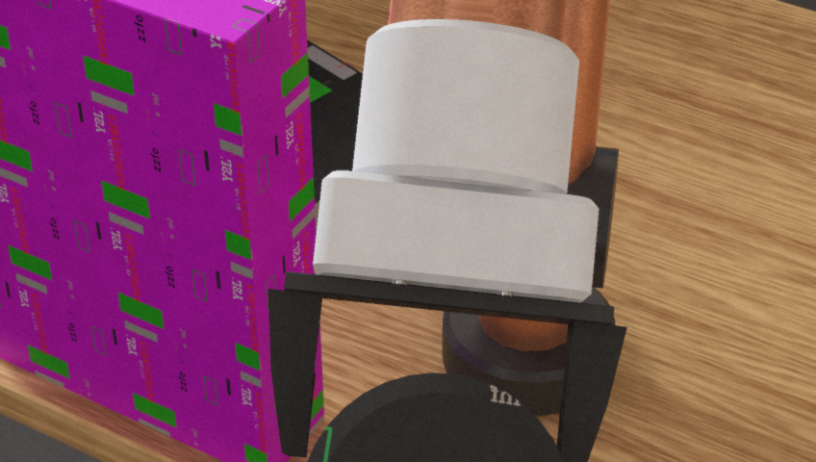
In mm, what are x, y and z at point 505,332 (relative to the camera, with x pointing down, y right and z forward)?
(57, 55, 977)

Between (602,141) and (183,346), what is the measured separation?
1.282 feet

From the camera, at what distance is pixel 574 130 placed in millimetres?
899

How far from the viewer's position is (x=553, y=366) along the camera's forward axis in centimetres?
97.1

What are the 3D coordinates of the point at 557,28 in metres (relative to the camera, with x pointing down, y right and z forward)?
(-0.067, 0.050, 0.573)

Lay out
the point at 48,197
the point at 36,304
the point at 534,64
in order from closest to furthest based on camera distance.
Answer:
the point at 534,64 → the point at 48,197 → the point at 36,304

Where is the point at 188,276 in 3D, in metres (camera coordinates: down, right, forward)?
(0.023, -0.112, 0.881)

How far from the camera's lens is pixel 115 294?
3.030 feet

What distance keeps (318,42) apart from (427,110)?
0.745m

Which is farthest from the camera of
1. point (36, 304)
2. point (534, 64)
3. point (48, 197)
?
point (36, 304)

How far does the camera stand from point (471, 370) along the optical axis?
0.980 metres

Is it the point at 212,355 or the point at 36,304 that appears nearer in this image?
the point at 212,355

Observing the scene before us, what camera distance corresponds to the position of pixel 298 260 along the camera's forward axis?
0.891 meters

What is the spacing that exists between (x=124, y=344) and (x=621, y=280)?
319 millimetres

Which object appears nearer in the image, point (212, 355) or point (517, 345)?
point (212, 355)

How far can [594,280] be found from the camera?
0.930 m

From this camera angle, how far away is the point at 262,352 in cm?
89.0

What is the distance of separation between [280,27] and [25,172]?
0.189m

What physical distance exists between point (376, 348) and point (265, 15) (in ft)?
1.003

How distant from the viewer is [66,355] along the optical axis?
0.985 m

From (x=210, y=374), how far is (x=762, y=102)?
49.7 centimetres

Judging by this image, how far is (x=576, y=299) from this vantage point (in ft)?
1.820

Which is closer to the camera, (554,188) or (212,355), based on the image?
(554,188)
